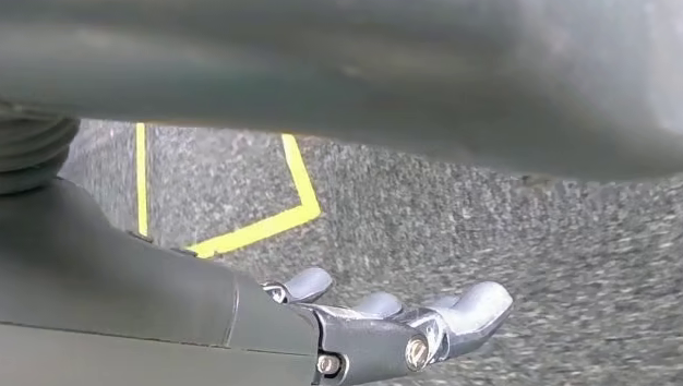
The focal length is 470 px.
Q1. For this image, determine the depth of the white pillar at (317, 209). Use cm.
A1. I don't see any white pillar in this image.

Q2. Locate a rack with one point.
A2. This photo doesn't show any rack.

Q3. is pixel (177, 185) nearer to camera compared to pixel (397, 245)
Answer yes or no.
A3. no

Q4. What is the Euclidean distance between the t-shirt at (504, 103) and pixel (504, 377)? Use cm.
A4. I can't see the t-shirt here.

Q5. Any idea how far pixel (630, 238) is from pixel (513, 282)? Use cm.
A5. about 13.6 cm

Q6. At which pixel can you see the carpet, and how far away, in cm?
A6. (626, 301), 46.9 cm

